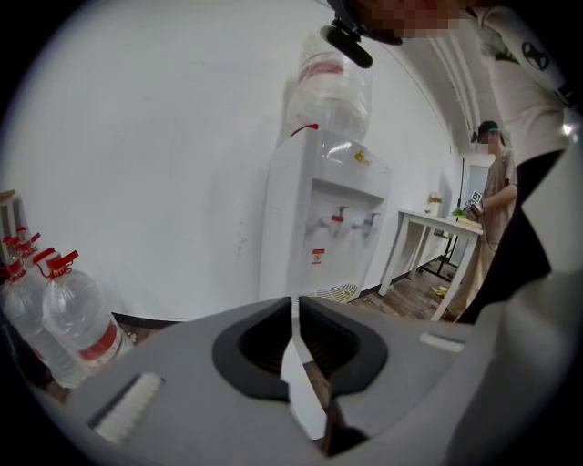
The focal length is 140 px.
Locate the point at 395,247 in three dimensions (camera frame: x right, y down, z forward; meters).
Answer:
(0.783, 0.129, 0.884)

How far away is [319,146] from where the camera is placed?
0.22m

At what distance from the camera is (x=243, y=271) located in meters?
0.52

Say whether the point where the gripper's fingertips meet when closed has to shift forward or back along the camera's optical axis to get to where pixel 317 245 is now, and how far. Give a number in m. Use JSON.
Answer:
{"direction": "forward", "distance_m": 0.207}

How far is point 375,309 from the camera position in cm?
81.1

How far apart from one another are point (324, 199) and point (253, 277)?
17.14 inches

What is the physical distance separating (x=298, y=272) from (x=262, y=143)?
16.78 inches

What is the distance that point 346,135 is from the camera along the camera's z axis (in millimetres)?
318

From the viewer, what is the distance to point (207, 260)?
0.46m

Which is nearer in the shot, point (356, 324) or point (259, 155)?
point (356, 324)

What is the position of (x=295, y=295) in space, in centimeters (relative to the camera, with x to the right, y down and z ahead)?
(0.9, 15.2, 29.9)

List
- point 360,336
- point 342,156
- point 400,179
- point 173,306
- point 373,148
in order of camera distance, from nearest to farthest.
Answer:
point 360,336 → point 342,156 → point 173,306 → point 373,148 → point 400,179

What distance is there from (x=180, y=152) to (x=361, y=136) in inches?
22.21

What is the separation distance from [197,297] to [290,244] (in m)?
0.52

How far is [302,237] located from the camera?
259mm

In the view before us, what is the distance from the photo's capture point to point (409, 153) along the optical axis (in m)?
0.75

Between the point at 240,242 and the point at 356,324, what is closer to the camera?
the point at 356,324

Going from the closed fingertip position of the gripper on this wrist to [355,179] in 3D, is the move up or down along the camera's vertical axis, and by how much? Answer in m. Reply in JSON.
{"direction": "up", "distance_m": 0.160}

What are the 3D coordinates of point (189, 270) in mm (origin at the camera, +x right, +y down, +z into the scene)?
(-390, 155, 438)

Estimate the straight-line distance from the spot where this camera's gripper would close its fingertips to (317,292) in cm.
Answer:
28.0

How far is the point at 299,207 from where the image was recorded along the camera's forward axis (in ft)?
0.79

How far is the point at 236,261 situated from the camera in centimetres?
50.1

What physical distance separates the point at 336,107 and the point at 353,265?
436mm

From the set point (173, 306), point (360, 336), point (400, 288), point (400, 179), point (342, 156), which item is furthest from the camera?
point (400, 288)

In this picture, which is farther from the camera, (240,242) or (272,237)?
(240,242)

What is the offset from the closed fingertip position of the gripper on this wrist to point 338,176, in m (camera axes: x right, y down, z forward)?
(0.082, -0.158, 0.138)

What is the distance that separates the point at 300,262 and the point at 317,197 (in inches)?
5.50
